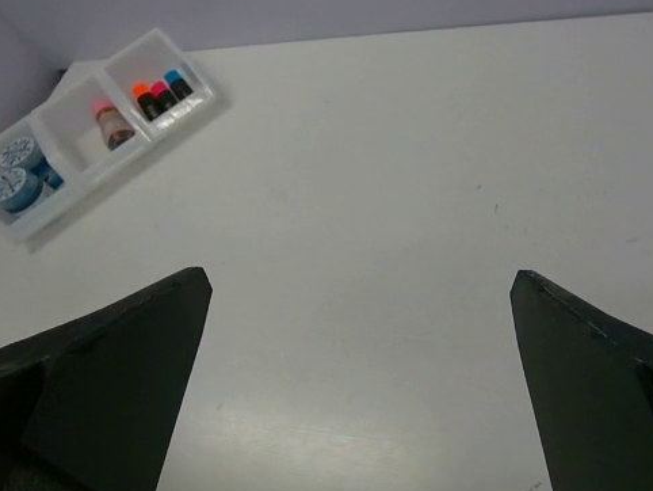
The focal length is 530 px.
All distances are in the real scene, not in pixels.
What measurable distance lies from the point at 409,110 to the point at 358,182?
132 mm

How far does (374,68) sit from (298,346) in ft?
1.41

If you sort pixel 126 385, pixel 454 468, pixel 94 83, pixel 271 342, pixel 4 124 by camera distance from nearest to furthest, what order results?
pixel 126 385 < pixel 454 468 < pixel 271 342 < pixel 94 83 < pixel 4 124

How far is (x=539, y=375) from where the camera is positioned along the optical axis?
0.396 ft

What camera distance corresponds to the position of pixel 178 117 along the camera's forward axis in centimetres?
81.2

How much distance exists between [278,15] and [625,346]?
853 millimetres

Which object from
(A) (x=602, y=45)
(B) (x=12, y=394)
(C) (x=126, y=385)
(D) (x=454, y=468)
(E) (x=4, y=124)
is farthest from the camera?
(E) (x=4, y=124)

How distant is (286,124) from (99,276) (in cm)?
33.1

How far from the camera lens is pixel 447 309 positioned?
1.839ft

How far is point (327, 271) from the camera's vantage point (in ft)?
2.08

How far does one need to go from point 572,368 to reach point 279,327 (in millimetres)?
532

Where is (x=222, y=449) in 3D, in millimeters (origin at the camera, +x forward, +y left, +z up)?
(571, 105, -209)

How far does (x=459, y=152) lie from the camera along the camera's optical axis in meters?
0.66

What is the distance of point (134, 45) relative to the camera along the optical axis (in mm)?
873

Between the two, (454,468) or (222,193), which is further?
(222,193)

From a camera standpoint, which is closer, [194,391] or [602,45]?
[194,391]

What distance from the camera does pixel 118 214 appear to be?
0.80 metres

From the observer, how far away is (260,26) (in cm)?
86.7

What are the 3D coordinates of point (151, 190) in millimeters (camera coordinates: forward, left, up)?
(802, 256, 82)

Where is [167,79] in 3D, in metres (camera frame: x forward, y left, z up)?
(0.902, 0.266, 0.279)

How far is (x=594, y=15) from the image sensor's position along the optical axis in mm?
697

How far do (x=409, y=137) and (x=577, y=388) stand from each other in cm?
62.4

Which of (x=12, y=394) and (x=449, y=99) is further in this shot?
(x=449, y=99)
